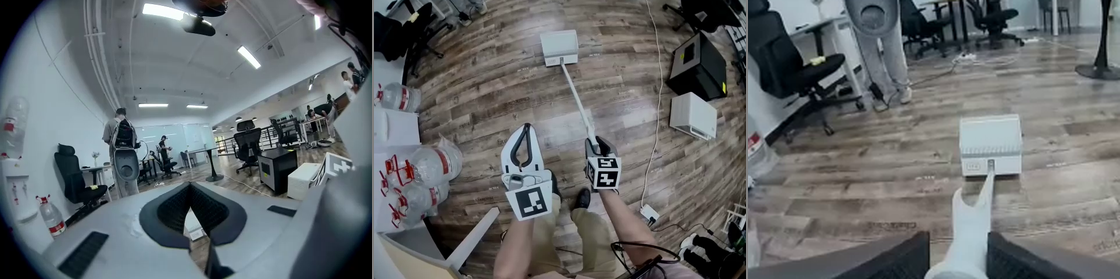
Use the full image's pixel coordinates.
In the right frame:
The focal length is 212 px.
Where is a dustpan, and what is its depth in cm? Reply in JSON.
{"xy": [990, 144], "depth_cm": 73.3}
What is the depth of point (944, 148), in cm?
100.9
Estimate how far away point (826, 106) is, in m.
1.504
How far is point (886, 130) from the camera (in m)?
1.241
